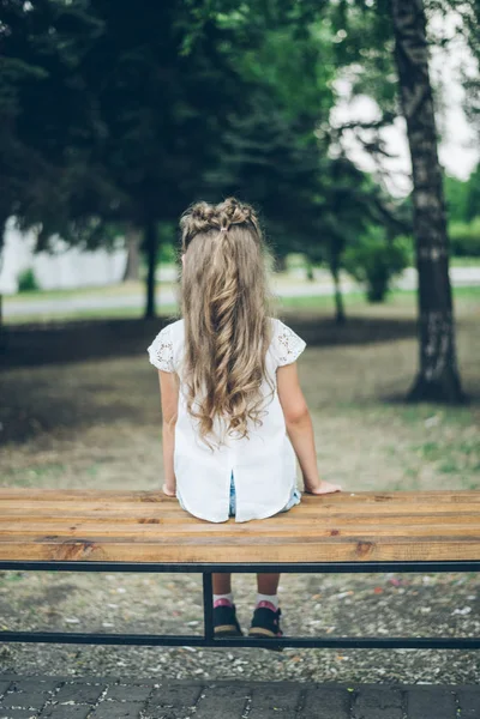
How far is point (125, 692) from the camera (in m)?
3.264
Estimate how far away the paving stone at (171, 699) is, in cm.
325.0
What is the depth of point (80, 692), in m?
3.258
